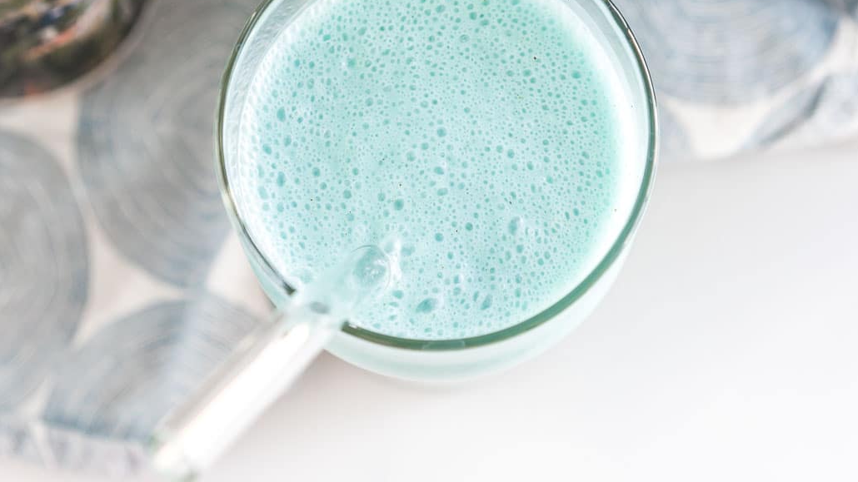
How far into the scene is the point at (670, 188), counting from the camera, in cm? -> 35.0 centimeters
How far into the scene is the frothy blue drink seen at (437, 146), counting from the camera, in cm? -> 29.0 centimeters
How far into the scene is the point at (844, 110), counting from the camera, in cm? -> 34.4 centimeters
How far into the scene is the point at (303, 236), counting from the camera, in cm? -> 28.8 centimeters
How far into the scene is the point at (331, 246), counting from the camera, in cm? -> 28.7 centimeters
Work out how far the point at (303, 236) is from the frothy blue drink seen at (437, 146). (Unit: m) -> 0.030 meters
